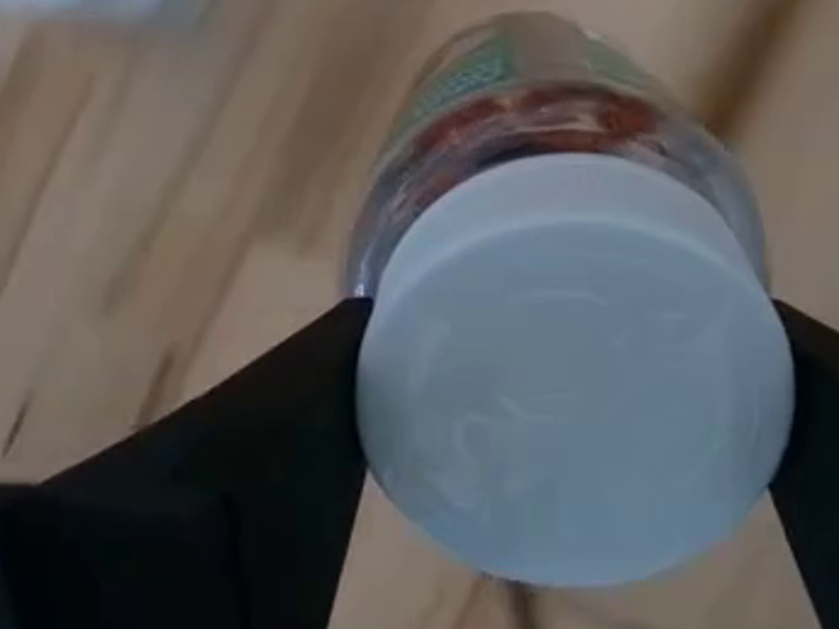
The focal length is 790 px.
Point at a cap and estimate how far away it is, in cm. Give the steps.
Location: (574, 391)
Opposite edges: (359, 369), (791, 369)
Size in pixels = 791 - 359 = 432 px
Actual size ≈ 4.8 cm
Distance from the camera = focal length * actual size / size in pixels = 790 * 4.8 / 432 = 8.8 cm
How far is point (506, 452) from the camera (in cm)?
8.9
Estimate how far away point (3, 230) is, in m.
0.276
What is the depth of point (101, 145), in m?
0.276
